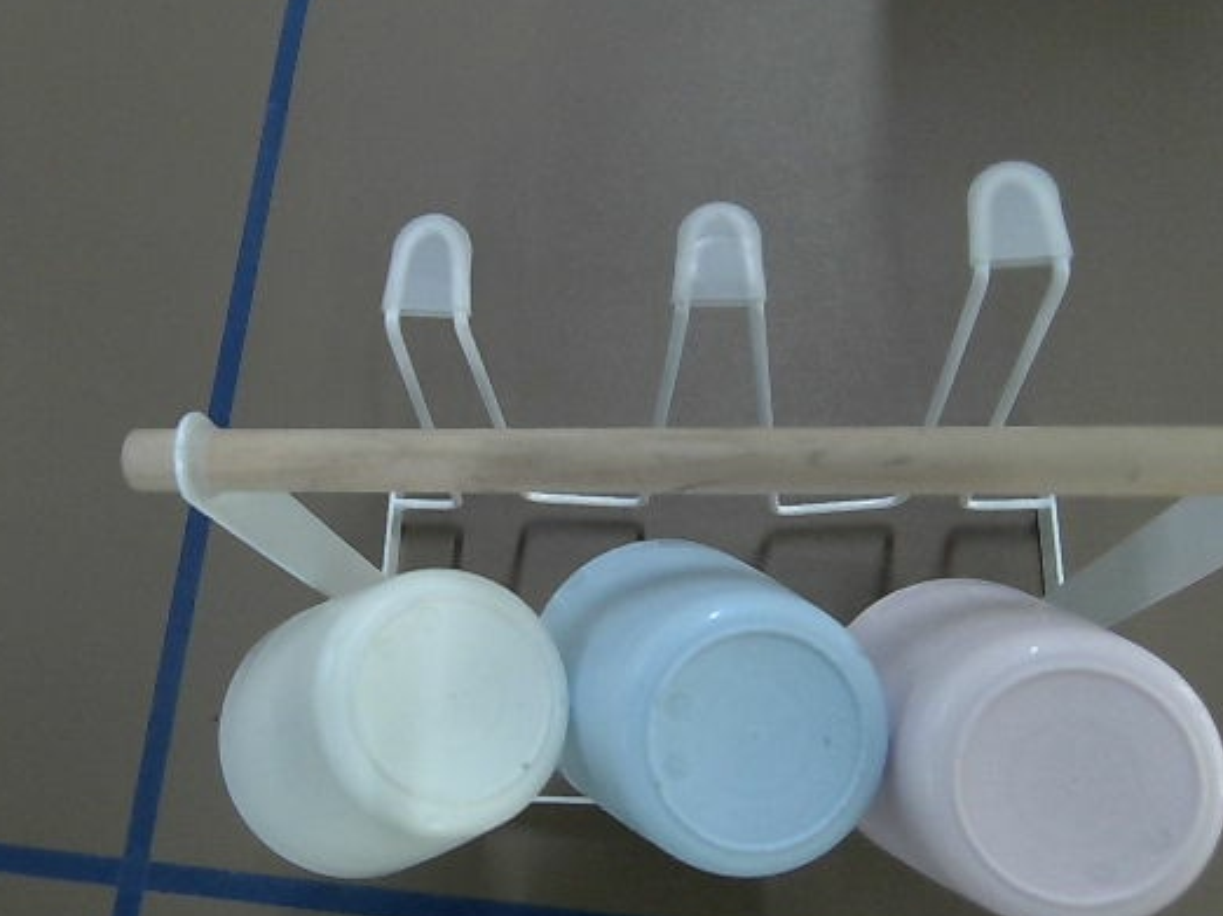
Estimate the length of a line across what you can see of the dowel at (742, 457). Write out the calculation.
Real span ≈ 1.2 cm
Edge pixels: (742, 429), (742, 493)
Span in pixels = 493 - 429 = 64 px
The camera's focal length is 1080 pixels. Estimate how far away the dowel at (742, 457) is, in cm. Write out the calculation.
Distance = focal length × real span / span in pixels = 1080 × 1.2 / 64 = 20.2 cm
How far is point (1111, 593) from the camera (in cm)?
30.3
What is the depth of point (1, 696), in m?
0.411
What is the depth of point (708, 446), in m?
0.212
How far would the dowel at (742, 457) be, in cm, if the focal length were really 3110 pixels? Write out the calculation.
Distance = focal length × real span / span in pixels = 3110 × 1.2 / 64 = 58.3 cm
